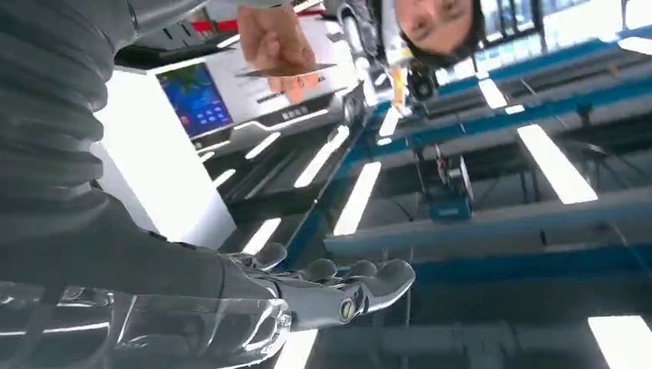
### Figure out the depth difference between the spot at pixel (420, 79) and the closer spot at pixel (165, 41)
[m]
approximately 0.58 m

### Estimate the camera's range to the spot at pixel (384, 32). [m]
approximately 1.65 m

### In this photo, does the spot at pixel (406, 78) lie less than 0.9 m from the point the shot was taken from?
nope

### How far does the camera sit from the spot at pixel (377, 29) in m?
approximately 1.67 m

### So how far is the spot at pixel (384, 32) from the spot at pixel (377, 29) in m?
approximately 0.04 m

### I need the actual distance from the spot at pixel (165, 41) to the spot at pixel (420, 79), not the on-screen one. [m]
approximately 1.18 m

